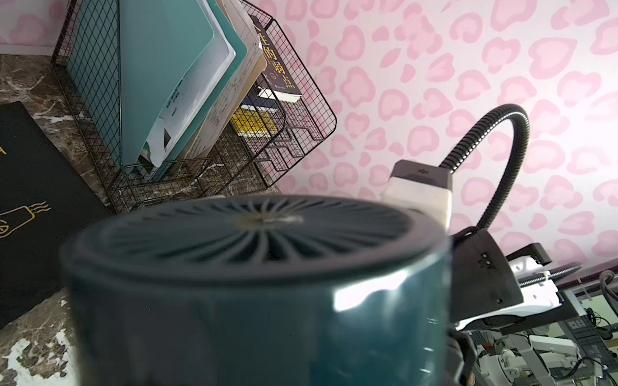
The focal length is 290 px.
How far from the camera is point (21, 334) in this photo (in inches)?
11.85

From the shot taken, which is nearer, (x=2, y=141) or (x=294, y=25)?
(x=2, y=141)

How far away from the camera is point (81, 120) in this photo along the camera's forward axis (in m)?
0.48

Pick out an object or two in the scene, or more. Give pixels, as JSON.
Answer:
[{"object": "barrel", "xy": [253, 306]}]

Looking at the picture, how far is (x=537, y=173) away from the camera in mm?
690

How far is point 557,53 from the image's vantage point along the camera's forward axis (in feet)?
2.04

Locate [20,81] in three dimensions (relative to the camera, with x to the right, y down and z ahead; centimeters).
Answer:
(-46.0, -16.6, 43.6)

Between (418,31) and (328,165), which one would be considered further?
(328,165)

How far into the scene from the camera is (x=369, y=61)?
0.73m

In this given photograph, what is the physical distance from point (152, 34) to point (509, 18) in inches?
26.20

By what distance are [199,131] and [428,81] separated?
20.82 inches

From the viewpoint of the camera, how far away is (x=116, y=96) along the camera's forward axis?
16.09 inches

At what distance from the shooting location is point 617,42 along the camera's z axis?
0.59m

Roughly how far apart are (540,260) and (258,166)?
620mm

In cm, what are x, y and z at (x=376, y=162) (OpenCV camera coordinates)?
(17.6, -7.4, 80.1)

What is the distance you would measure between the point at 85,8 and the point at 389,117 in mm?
632

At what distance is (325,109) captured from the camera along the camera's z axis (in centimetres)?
78.6

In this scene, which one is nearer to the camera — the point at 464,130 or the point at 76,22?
the point at 76,22
